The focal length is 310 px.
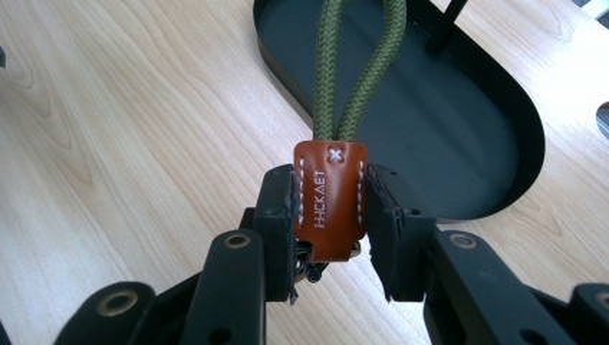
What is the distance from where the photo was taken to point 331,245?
0.314ft

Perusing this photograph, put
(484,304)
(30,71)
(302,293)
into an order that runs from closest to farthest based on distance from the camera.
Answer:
(484,304)
(302,293)
(30,71)

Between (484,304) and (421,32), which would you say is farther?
(421,32)

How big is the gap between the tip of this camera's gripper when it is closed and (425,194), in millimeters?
180

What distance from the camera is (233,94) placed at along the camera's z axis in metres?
0.289

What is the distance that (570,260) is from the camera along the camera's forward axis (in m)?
0.254

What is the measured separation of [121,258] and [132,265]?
1.1 centimetres

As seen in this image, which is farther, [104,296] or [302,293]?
[302,293]

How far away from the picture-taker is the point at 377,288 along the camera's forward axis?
242 mm

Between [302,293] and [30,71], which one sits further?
[30,71]

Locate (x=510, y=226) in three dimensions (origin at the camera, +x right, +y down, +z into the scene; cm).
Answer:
(17.4, 4.6, 26.1)

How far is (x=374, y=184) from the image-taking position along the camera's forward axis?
9.2 cm

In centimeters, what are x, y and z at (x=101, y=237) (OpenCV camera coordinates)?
(-16.2, 5.2, 24.7)

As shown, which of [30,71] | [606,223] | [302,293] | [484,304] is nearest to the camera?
[484,304]

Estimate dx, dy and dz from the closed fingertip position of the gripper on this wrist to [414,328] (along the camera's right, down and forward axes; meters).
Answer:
(0.075, 0.112, 0.123)

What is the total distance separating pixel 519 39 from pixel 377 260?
0.347 metres

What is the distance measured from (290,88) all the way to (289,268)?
230mm

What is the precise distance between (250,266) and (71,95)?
31.2 cm

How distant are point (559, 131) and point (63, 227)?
44.1cm

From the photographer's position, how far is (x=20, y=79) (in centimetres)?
28.6

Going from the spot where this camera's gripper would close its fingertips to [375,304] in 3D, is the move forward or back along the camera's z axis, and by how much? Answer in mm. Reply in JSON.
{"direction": "forward", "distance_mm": 127}

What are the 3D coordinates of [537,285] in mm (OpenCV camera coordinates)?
(187, 90, 247)

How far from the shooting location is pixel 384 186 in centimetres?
9.0

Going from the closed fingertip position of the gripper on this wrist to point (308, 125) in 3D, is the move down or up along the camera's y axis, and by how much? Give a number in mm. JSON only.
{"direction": "up", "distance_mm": 48}

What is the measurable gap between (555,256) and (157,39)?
406 mm

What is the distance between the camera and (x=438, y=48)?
303 millimetres

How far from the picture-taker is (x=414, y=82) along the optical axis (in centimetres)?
29.8
